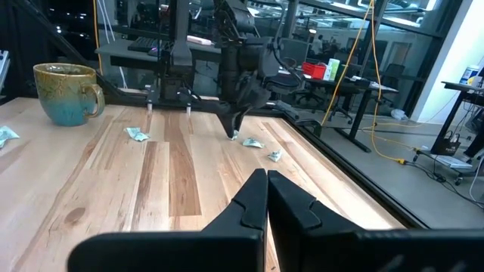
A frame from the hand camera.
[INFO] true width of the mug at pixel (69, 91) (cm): 11.7
